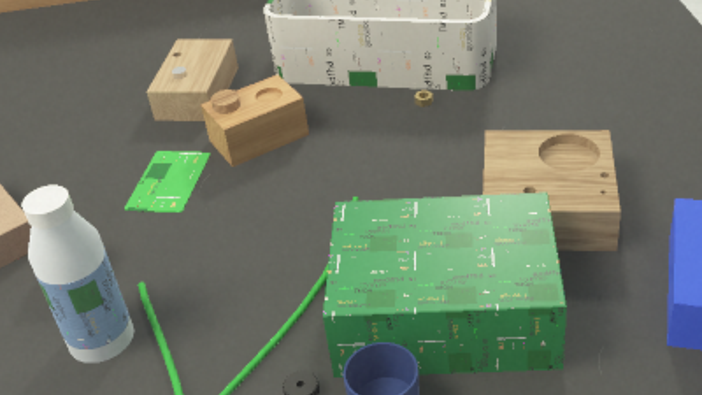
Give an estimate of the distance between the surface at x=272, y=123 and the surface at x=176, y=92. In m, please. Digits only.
0.114
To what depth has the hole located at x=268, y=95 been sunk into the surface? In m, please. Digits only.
0.005
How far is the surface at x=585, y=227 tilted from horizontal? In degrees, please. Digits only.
90
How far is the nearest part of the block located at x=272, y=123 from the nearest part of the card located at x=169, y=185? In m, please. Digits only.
0.009
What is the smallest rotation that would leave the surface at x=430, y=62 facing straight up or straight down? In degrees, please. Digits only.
90
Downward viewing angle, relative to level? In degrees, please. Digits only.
40
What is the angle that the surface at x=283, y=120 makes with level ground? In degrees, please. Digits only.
90
